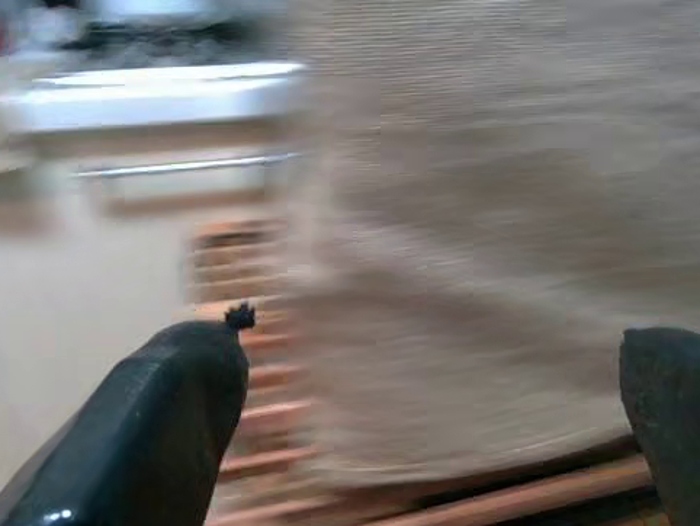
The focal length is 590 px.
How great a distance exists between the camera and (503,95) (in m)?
0.261

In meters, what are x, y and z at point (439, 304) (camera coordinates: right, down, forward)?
(0.046, 0.022, 0.301)

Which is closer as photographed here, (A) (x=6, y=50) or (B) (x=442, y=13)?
(B) (x=442, y=13)

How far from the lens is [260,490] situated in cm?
35.1

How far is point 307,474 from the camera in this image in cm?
34.4

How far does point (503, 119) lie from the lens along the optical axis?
265mm

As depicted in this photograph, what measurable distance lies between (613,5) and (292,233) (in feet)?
0.587

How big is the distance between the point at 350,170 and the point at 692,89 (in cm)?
17.2

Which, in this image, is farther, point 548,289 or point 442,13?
point 548,289

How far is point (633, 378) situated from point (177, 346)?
0.072 meters

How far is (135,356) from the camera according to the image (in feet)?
0.260

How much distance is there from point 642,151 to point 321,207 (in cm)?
16.2

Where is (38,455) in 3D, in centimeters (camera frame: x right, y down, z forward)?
(-3.3, 2.1, 6.4)

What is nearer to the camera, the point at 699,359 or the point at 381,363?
the point at 699,359

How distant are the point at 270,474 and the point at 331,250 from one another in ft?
0.522

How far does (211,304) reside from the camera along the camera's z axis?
0.586 metres

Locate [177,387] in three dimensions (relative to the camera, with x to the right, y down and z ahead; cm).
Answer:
(-2.2, 1.6, 7.5)

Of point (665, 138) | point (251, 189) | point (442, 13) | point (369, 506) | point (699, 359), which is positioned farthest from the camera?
point (251, 189)

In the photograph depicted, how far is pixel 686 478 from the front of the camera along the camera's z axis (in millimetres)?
77

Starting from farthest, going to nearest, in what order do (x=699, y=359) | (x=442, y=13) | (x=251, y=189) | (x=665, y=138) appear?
(x=251, y=189) → (x=665, y=138) → (x=442, y=13) → (x=699, y=359)

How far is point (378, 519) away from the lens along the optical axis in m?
0.351

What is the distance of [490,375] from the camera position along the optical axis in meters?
0.325

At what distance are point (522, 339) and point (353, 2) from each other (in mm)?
191
